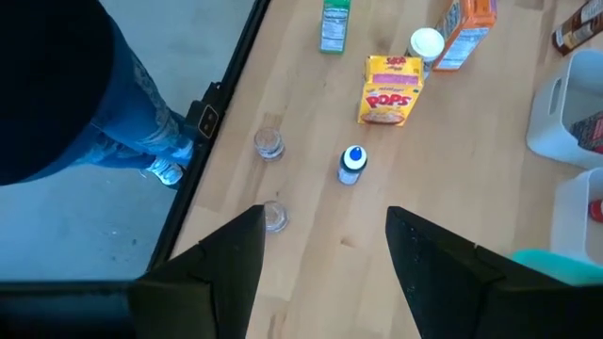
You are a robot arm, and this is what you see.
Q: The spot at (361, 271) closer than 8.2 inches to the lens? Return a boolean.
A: false
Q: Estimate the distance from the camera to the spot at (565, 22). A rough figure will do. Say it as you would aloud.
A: nineteen inches
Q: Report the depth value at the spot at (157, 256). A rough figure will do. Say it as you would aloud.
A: eighteen inches
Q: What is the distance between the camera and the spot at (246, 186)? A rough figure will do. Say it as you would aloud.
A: nineteen inches
